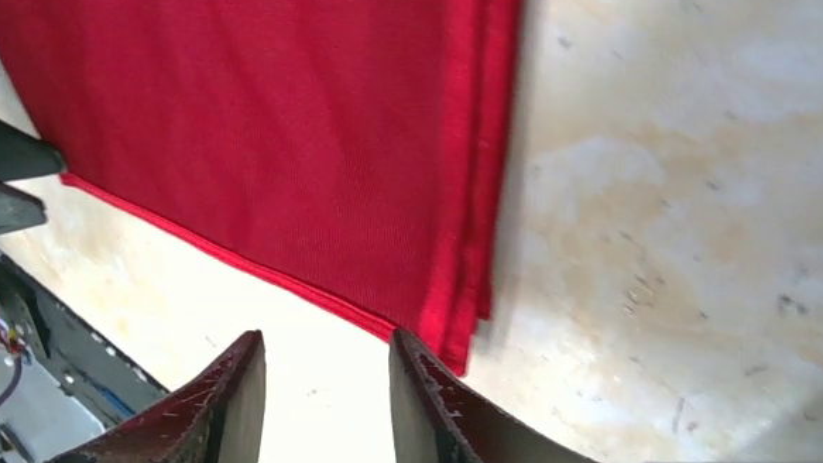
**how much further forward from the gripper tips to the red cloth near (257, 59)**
In the pointing direction, the distance still to close between the jaws and the red cloth near (257, 59) is 7.6 cm.

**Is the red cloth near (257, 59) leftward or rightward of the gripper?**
The side of the gripper that the red cloth near (257, 59) is on is the left.

